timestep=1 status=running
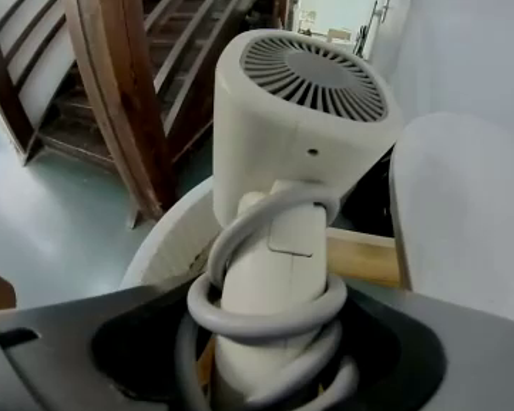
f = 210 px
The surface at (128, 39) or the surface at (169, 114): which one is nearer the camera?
surface at (128, 39)
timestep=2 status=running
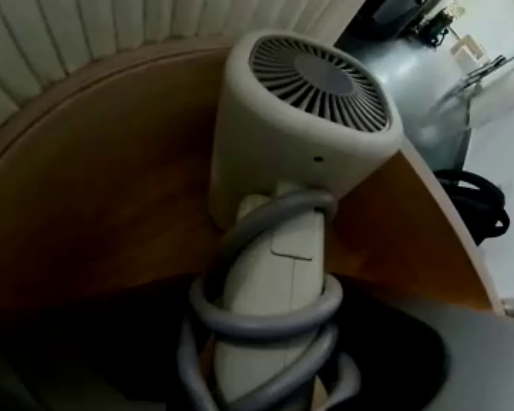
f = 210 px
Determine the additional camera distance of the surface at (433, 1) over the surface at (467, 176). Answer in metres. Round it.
0.55
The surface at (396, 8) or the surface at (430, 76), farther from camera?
surface at (430, 76)
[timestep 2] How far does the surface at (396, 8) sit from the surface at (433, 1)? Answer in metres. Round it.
0.94
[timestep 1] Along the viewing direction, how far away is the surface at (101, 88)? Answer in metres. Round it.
0.49
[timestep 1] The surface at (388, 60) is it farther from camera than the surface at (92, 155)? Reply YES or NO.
YES
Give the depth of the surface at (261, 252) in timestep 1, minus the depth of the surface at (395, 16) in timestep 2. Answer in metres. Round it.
-0.97
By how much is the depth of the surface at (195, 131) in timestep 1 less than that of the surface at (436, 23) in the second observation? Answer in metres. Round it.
0.32
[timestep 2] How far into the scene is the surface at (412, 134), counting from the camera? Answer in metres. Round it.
1.18
